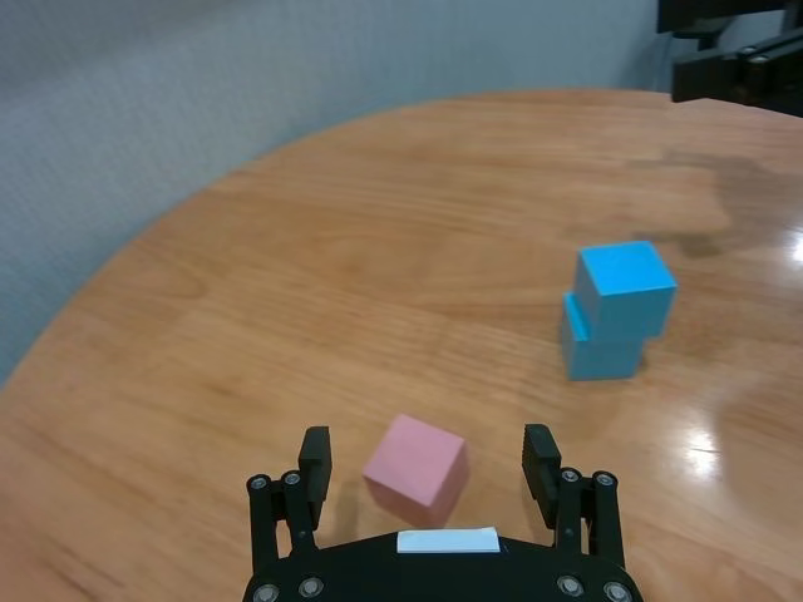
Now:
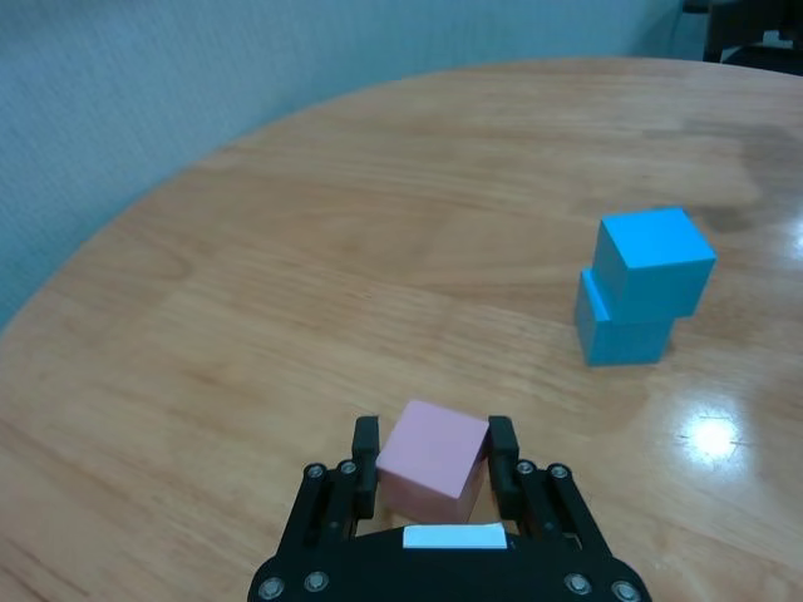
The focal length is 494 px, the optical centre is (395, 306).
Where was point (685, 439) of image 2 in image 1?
[653, 447]
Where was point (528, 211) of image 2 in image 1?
[519, 236]
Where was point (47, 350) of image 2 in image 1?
[74, 364]
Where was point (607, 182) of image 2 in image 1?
[592, 209]
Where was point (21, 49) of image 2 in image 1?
[54, 87]
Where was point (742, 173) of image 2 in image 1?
[714, 202]
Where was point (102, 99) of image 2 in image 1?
[123, 130]
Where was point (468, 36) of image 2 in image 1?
[465, 63]
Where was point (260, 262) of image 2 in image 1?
[270, 283]
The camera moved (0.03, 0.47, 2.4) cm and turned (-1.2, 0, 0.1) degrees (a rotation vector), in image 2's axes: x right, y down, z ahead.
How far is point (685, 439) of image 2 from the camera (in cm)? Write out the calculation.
Same point in image 1: (653, 447)
Lens distortion: small
Corrected for the turn = (653, 447) rotated by (1.2, 0, -0.1) degrees = (652, 435)
Parallax in x = 652 - 685 = -33 px
Pixels from centre = 652 - 395 = 257 px
Depth = (focal length * move right - pixels from centre * move ahead) / parallax = (494 * 0.03 - 257 * 2.4) / (-33) = (14.82 - 616.8) / (-33) = -601.98 / (-33) = 18.2 cm
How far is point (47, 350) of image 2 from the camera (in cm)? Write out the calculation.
Same point in image 1: (74, 364)
Lens distortion: small
Corrected for the turn = (74, 364) rotated by (1.2, 0, -0.1) degrees = (75, 354)
Parallax in x = 75 - 47 = 28 px
Pixels from centre = 75 - 395 = -320 px
Depth = (focal length * move right - pixels from centre * move ahead) / parallax = (494 * 0.03 - (-320) * 2.4) / 28 = (14.82 - (-768)) / 28 = 782.82 / 28 = 28.0 cm
